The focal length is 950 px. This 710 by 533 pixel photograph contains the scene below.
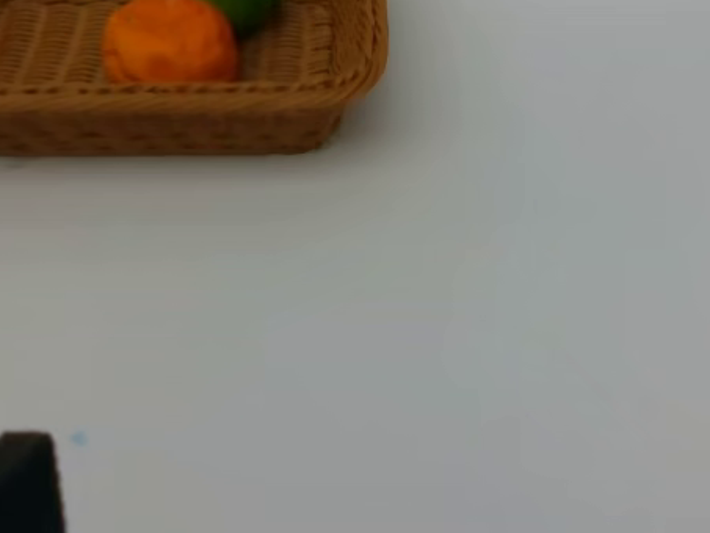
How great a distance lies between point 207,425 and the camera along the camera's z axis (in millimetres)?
442

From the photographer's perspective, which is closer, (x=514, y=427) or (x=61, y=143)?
(x=514, y=427)

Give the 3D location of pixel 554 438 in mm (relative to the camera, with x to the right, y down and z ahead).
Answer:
(90, 78, 436)

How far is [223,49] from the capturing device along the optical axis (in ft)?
1.840

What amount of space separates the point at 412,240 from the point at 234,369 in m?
0.122

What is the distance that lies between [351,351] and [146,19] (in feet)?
0.772

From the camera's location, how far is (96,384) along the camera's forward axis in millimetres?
456

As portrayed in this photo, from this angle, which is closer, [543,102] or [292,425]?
[292,425]

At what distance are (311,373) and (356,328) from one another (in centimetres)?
3.5

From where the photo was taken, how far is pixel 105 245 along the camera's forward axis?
1.686 ft

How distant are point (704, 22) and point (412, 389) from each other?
36.3 centimetres

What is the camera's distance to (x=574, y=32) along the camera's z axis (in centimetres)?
63.9

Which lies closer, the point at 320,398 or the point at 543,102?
the point at 320,398

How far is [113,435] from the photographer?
439mm

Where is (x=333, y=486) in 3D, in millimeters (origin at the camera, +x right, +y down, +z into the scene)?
(-9, 96, 421)

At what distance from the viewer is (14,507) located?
0.106m

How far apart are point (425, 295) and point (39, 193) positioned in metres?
0.225

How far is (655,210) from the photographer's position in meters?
0.530

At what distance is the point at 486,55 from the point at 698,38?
0.144 metres

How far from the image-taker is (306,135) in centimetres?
54.2

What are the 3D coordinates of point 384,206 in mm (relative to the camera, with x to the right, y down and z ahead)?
(17, -34, 533)
